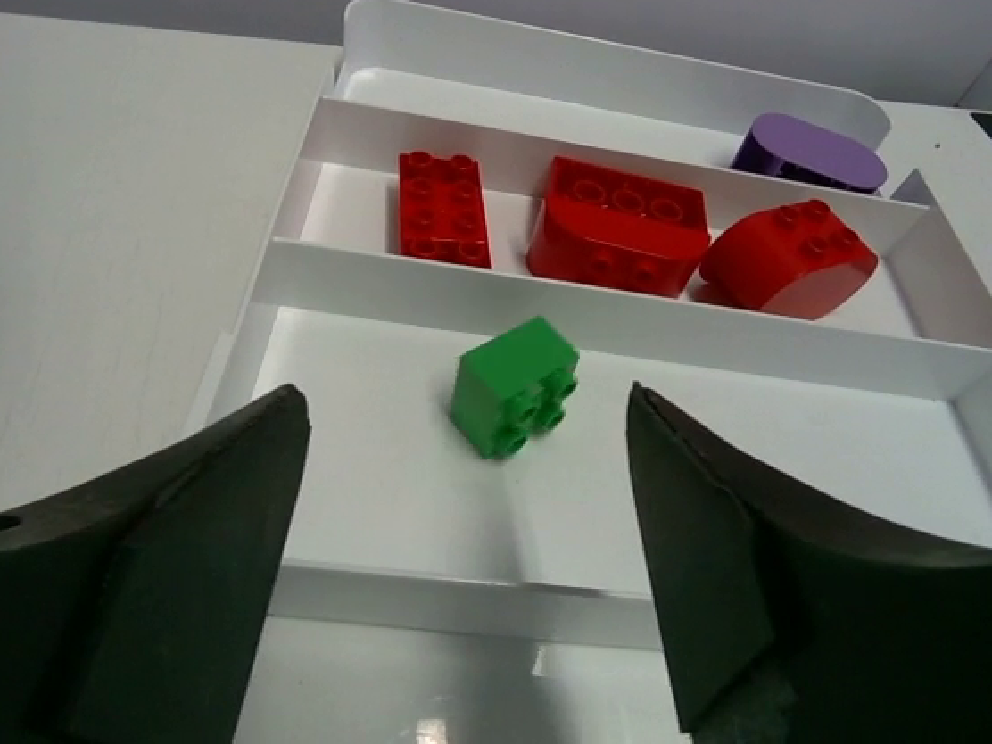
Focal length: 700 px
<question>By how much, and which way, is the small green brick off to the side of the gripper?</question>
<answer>1.2 centimetres to the right</answer>
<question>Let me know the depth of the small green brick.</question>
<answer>around 20.2 centimetres</answer>
